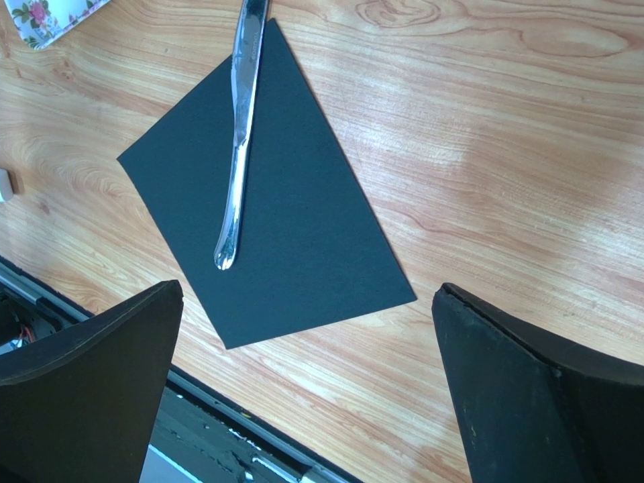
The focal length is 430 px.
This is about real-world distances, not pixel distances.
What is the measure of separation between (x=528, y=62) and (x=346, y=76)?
0.097 m

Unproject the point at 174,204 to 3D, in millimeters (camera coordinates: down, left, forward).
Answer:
(-31, 127, 365)

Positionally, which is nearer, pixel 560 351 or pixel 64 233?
pixel 560 351

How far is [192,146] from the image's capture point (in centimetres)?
33.1

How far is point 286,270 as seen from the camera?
0.332 metres

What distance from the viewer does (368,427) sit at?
353 mm

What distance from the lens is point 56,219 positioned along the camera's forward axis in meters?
0.466

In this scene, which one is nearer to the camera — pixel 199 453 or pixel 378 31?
pixel 378 31

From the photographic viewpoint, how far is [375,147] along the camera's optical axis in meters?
0.263

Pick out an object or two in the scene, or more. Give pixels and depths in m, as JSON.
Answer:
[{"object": "knife", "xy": [238, 151], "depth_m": 0.307}, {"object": "napkin", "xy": [296, 231], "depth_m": 0.314}]

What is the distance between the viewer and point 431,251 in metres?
0.270

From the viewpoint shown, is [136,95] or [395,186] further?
[136,95]

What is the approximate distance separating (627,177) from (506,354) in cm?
16.5

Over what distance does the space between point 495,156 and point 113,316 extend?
0.202 meters

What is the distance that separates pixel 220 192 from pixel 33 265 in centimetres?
35.5

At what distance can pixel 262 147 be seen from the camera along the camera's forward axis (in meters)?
0.301

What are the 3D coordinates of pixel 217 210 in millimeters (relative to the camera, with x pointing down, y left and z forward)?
(-25, 84, 344)

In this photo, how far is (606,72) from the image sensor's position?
0.198 m
